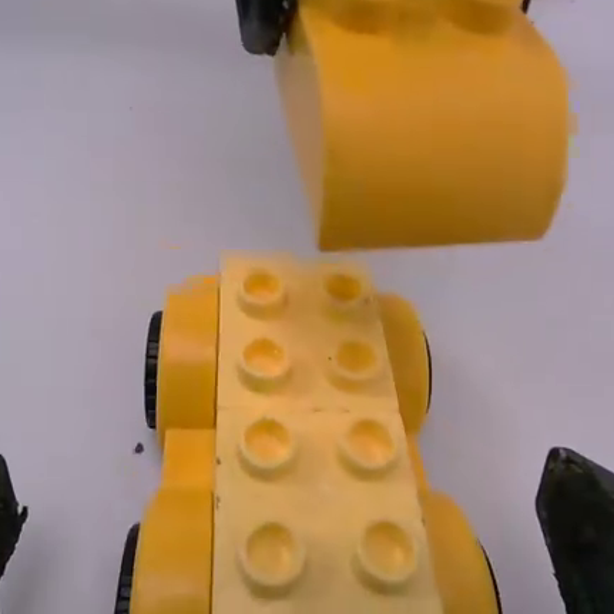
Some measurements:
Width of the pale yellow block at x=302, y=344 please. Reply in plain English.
3.1 centimeters, roughly.
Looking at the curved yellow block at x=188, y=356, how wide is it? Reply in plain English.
About 1.1 centimeters.
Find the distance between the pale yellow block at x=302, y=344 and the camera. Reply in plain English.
It's roughly 10.5 centimeters from the lens.
